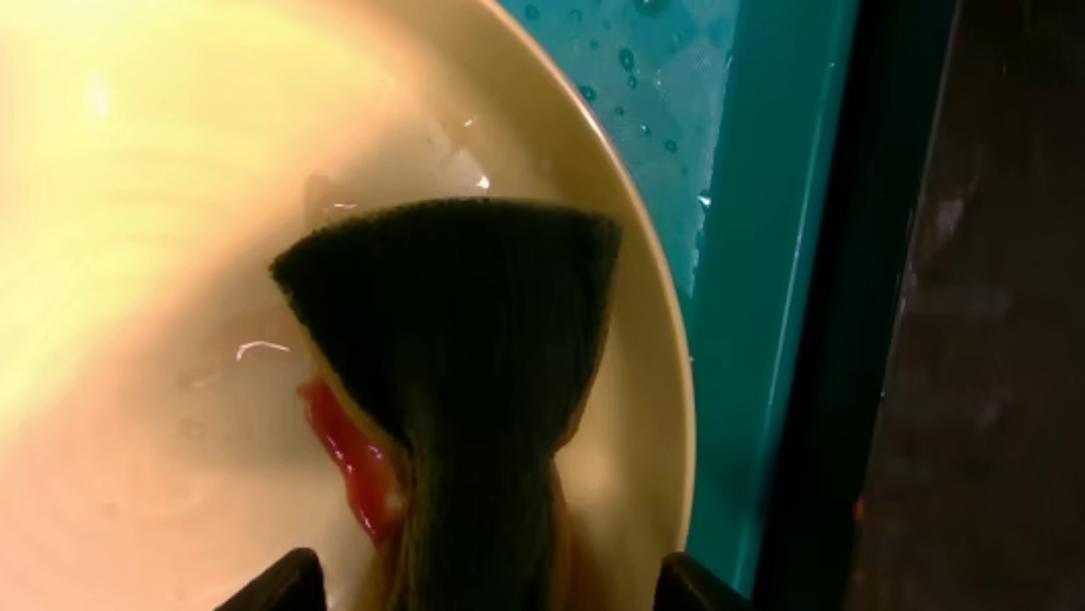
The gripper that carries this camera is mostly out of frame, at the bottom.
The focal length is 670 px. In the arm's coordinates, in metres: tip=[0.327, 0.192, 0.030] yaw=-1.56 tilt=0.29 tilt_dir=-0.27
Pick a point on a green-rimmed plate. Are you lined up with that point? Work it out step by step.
Green-rimmed plate: pixel (82, 266)
Spot straight below the gripper: (485, 588)
Offset right in the image ≈ -0.069 m
Offset up in the image ≈ 0.045 m
Image right, in the arm's axes = (cos(yaw), sin(yaw)) = (cos(-1.56), sin(-1.56)) = (0.011, -1.000)
Image up, in the arm's axes = (-sin(yaw), cos(yaw)) = (1.000, 0.011)
Move = offset right * image right + offset up * image up = -0.069 * (0.011, -1.000) + 0.045 * (1.000, 0.011) = (0.044, 0.069) m
New position = tip + move = (0.327, 0.192) + (0.044, 0.069) = (0.371, 0.261) m
Distance to move = sqrt(0.044^2 + 0.069^2) = 0.082 m
Lined up (within 0.02 m)? 0.082 >= 0.02, so no
